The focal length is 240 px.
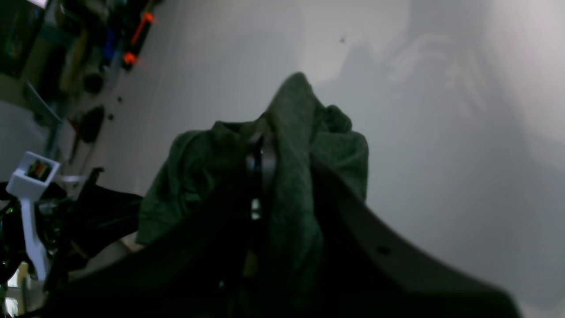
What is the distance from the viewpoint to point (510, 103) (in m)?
0.137

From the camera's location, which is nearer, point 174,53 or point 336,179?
point 336,179

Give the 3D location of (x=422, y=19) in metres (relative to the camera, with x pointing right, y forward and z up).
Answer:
(0.102, 0.176, 0.102)

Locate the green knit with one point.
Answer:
(300, 145)

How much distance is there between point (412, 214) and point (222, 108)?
0.800 feet

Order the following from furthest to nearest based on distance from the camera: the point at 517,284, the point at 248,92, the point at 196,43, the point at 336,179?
1. the point at 196,43
2. the point at 248,92
3. the point at 517,284
4. the point at 336,179

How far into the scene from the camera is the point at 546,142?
0.410ft

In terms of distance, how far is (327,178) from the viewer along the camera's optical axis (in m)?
0.088

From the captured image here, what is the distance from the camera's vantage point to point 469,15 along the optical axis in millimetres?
157

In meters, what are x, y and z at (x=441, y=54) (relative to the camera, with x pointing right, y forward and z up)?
(0.107, 0.163, 0.072)

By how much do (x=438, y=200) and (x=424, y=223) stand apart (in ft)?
0.053

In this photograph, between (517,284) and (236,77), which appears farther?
(236,77)

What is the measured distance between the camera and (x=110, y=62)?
0.675 m

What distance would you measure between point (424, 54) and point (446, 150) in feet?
0.233

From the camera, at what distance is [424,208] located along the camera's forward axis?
0.503ft

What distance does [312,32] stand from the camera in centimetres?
24.0

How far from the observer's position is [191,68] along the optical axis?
384mm

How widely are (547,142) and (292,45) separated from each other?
213 mm
